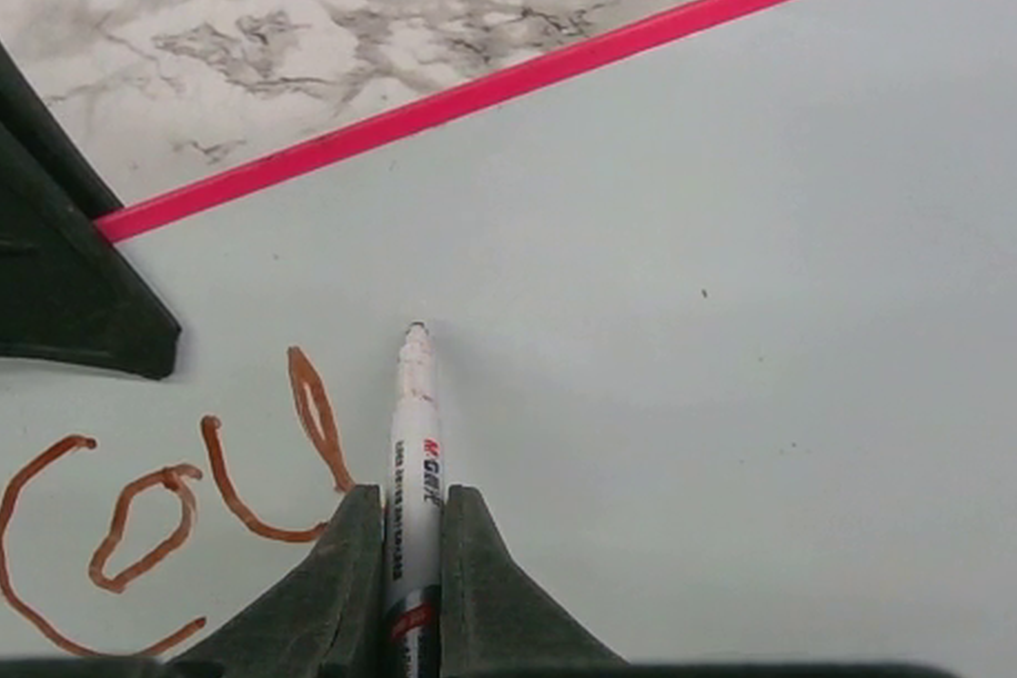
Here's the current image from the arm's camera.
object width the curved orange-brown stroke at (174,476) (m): 0.017
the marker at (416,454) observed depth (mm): 146
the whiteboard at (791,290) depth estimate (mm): 191
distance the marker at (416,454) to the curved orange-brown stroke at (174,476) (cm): 8.2
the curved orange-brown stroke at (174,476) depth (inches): 7.9
